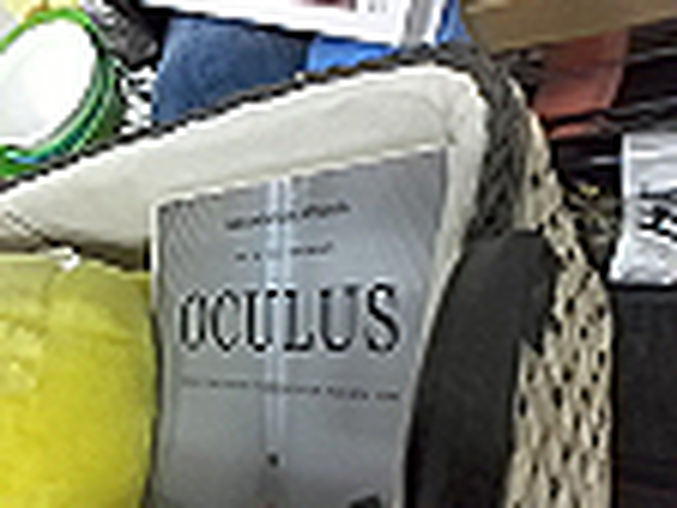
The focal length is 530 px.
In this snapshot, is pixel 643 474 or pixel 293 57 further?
pixel 643 474

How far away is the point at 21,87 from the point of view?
580 mm

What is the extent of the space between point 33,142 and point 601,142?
544mm

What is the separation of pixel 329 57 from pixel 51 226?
0.706 ft

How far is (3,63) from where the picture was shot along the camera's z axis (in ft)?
1.940

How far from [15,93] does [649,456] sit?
37.02 inches

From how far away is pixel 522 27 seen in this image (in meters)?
0.359

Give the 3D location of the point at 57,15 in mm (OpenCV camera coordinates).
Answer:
(-315, -268, 579)

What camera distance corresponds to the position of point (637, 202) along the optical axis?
503 mm

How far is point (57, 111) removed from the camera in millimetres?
560

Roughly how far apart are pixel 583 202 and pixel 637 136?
0.364 ft

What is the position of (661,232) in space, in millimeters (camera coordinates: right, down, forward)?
(316, -20, 537)

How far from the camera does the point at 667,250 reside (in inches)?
21.71

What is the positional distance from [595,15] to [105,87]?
44.2 centimetres

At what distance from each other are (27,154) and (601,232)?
2.024ft

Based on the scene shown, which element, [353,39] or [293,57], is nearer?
[353,39]

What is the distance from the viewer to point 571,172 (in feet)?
1.568

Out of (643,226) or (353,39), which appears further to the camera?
(643,226)

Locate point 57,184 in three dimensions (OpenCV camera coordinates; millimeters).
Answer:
(-175, -43, 320)

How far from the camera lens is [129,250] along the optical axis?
0.333m

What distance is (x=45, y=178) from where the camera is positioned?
12.74 inches

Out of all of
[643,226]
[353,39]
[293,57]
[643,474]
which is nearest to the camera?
[353,39]

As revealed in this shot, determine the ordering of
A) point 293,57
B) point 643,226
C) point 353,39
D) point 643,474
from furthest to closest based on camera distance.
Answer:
point 643,474
point 643,226
point 293,57
point 353,39
